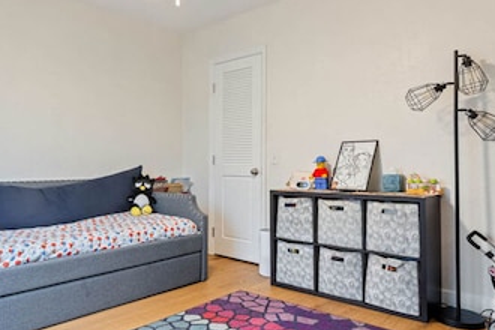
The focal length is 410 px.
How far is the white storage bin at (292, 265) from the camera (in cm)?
314.3
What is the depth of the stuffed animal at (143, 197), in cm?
370.9
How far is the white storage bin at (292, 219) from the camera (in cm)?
315.5
